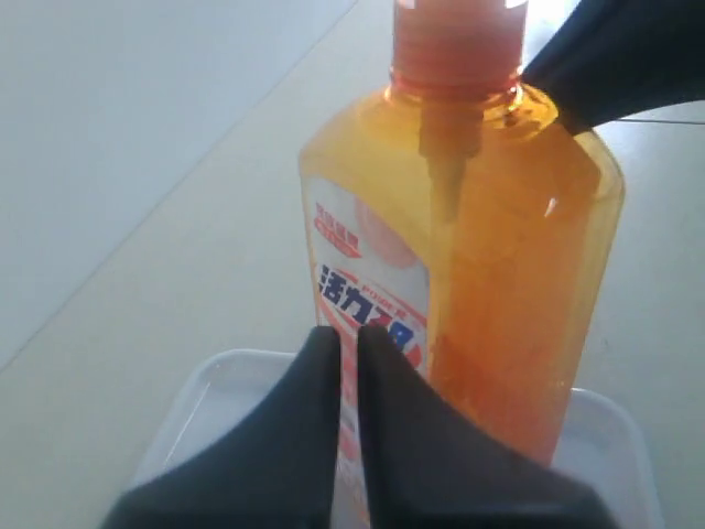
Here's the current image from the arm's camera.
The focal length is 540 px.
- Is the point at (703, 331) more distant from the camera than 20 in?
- no
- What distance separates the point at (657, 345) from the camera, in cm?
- About 33.8 cm from the camera.
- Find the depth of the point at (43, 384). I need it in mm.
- Depth: 367 mm.
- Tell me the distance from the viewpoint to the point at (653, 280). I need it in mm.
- 381 mm.
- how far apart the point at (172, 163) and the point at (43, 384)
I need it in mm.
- They're about 249 mm apart.
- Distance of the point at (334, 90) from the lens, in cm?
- Approximately 70.7 cm.
